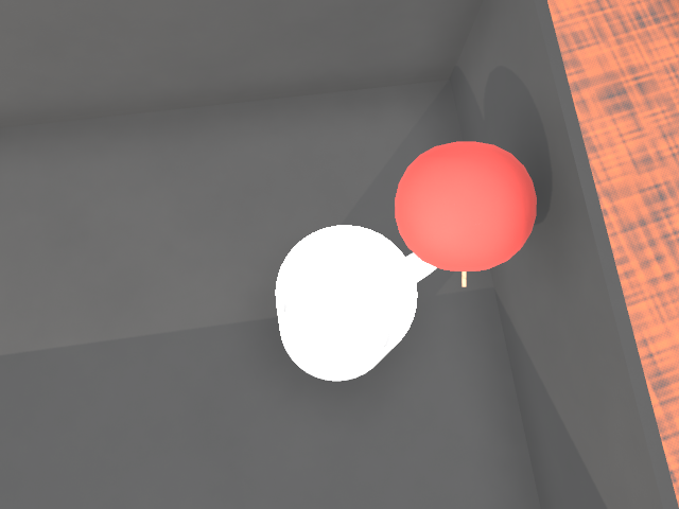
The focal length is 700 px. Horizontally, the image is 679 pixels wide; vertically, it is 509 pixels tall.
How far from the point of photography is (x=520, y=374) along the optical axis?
1.532 feet

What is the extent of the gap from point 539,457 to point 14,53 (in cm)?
41.3

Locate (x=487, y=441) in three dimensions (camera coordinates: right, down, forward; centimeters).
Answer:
(10.0, 12.6, 47.0)

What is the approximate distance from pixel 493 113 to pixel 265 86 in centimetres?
16.6

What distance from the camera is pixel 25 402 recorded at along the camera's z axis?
0.46 m

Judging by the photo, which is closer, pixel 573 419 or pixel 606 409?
pixel 606 409

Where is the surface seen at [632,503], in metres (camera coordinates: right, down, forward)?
(0.139, 0.118, 0.331)

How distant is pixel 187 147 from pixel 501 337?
0.867 feet

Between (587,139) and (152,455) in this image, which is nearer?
(152,455)

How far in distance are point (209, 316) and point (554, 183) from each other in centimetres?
24.5

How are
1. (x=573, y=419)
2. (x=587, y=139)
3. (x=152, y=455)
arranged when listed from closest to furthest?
(x=573, y=419) → (x=152, y=455) → (x=587, y=139)

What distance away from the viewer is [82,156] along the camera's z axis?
50.6cm

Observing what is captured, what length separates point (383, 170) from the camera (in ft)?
1.70

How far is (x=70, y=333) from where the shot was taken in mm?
473

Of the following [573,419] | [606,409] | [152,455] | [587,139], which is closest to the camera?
[606,409]

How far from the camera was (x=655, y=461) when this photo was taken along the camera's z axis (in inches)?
12.16

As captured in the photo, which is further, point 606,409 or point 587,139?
point 587,139

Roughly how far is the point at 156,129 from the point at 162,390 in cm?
19.0

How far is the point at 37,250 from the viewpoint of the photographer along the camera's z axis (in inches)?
19.14

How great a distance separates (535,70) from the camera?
0.38m

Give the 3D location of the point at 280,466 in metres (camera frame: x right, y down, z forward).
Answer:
(-0.039, 0.139, 0.458)

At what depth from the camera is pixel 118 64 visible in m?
0.45

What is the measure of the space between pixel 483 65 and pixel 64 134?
0.30 meters
